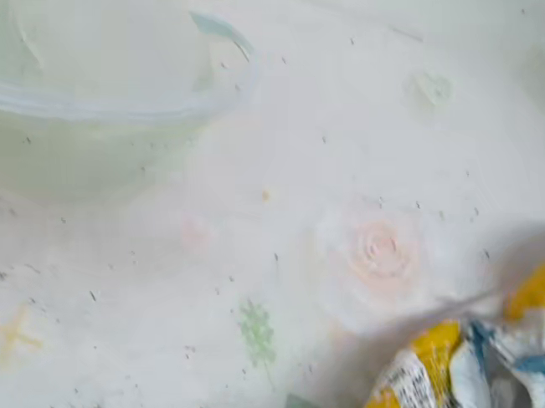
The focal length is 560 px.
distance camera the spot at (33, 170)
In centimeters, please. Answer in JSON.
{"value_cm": 32}

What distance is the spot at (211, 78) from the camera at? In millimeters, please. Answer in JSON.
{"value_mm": 399}

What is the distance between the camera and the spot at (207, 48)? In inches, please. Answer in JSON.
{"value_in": 16}

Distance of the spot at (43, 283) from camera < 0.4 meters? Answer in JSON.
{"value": true}

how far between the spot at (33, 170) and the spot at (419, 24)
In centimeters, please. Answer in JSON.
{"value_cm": 36}

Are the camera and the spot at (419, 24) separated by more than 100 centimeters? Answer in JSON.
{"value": false}

